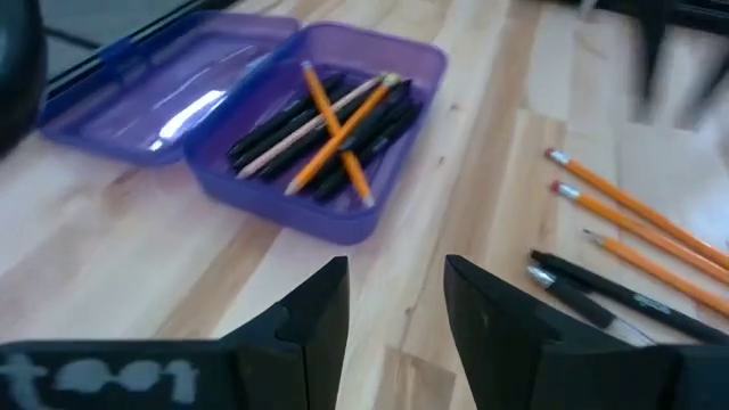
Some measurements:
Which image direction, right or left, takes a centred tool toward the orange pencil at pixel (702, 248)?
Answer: right
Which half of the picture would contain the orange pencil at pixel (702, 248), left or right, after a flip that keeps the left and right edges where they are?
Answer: right
